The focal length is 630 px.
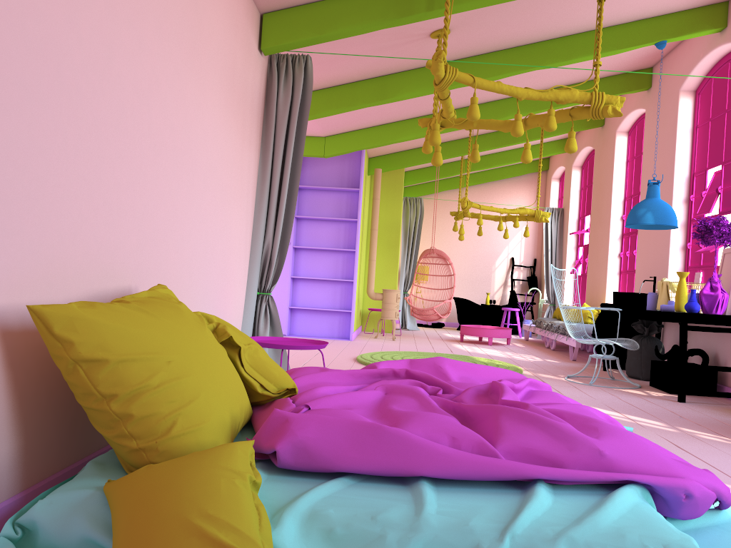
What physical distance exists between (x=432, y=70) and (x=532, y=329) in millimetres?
7851

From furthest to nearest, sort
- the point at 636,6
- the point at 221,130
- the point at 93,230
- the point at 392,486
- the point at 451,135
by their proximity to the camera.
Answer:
1. the point at 451,135
2. the point at 636,6
3. the point at 221,130
4. the point at 93,230
5. the point at 392,486

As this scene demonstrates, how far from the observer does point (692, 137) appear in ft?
25.6

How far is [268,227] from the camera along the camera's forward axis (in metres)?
5.17

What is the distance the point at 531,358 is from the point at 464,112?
11.7 ft

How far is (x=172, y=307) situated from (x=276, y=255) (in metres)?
2.73

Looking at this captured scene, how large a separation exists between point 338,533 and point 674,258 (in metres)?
7.19

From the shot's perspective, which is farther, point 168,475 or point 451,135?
point 451,135

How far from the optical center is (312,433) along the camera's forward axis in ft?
6.94

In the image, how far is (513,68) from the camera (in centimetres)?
681

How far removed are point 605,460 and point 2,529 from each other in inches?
75.9

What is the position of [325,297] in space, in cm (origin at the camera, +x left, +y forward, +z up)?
(62, 999, -25)

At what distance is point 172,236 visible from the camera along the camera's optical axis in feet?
11.0

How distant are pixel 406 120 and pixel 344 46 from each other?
3.11 m

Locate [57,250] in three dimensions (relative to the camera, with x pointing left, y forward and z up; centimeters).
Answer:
(110, 226, 11)

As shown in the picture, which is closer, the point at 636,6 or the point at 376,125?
the point at 636,6

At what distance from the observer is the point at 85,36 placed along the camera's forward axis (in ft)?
7.73

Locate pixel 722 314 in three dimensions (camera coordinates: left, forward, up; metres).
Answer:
(-3.34, 5.93, -0.31)

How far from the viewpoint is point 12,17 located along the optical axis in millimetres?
1925

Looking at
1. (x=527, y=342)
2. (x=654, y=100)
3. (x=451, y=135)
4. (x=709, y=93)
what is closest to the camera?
(x=709, y=93)

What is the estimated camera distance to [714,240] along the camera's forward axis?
588 cm

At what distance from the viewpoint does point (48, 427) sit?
2.28 m

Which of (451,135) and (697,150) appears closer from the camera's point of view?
(697,150)
